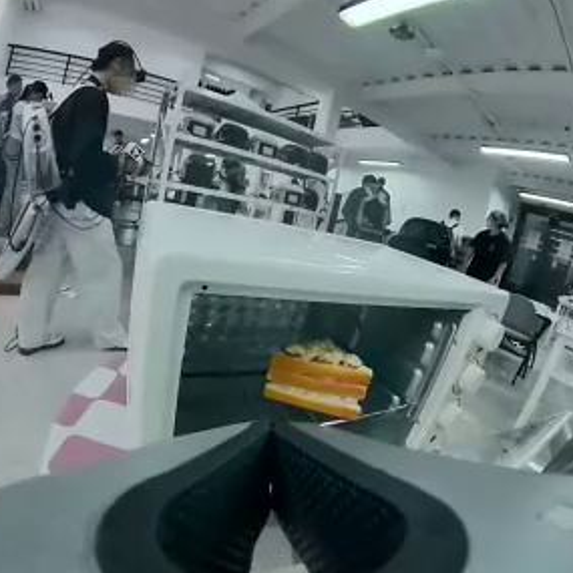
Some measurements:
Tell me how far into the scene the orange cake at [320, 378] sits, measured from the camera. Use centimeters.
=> 31.5
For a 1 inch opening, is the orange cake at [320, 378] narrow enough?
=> No.
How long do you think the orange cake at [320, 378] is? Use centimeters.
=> 11.0
